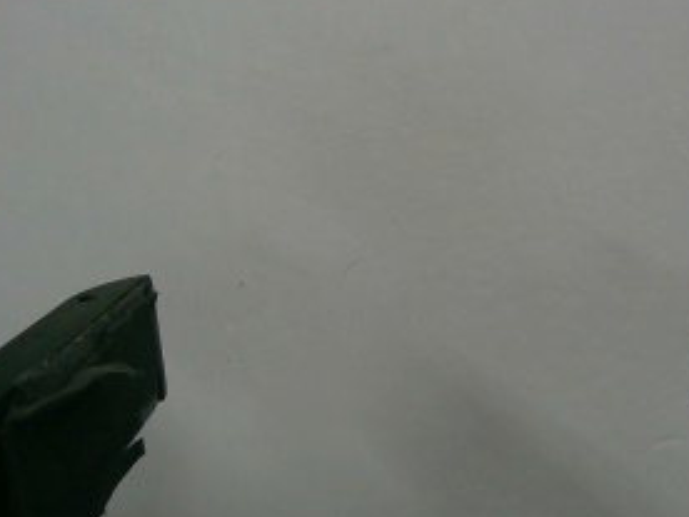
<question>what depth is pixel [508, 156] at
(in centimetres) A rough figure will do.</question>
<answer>approximately 17 cm</answer>
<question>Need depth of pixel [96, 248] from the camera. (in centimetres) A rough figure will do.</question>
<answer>approximately 17 cm</answer>
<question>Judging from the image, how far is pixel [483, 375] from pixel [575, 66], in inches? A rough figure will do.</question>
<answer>approximately 4 in</answer>
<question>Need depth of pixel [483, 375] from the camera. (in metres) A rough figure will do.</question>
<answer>approximately 0.14 m</answer>
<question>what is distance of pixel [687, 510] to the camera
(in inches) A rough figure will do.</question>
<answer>approximately 5 in</answer>
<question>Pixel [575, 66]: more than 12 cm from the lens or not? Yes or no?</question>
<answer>yes</answer>
